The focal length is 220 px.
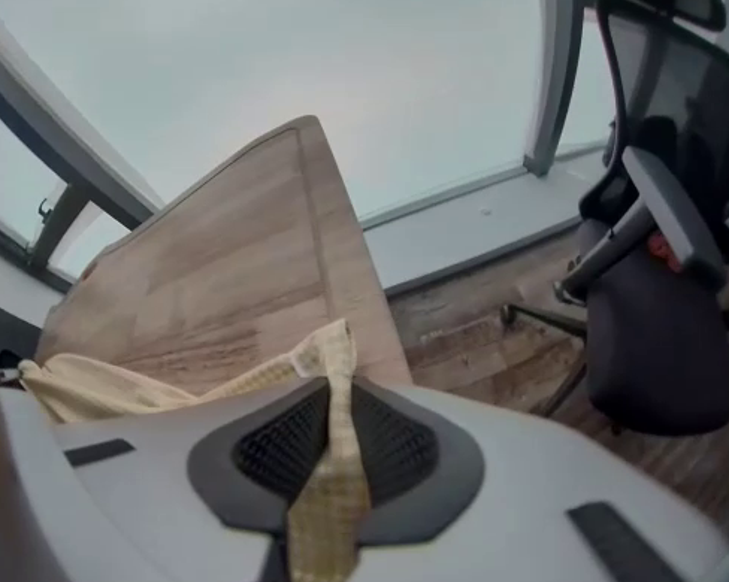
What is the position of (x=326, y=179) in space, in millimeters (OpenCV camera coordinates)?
(-37, -112, 206)

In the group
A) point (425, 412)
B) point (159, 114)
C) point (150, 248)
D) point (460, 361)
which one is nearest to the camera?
point (425, 412)

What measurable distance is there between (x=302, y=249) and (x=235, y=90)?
0.63 metres

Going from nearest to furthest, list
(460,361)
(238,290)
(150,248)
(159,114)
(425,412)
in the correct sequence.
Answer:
(425,412) → (238,290) → (150,248) → (159,114) → (460,361)

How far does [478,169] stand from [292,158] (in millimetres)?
979

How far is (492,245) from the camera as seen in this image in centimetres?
92.3

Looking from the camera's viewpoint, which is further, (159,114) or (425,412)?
(159,114)

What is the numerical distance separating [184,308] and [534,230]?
1.23m

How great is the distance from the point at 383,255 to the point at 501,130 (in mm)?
754

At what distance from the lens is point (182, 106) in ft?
1.25

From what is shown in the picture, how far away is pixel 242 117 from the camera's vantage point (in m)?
0.48

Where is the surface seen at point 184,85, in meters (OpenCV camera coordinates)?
(-0.468, -0.539, 0.337)

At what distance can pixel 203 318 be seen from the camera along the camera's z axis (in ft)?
0.55

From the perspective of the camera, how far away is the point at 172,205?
30.1cm

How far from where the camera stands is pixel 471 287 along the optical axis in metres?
0.97

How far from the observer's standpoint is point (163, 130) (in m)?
0.41

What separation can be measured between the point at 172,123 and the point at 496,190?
1.36 m

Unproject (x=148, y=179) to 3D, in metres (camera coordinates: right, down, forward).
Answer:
(-0.744, -0.372, 0.515)

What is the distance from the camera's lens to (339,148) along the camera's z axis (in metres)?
0.67

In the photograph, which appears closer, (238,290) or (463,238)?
(238,290)

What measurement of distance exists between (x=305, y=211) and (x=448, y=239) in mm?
905

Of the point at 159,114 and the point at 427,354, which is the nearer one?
the point at 159,114

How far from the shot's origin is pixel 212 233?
22.0 centimetres
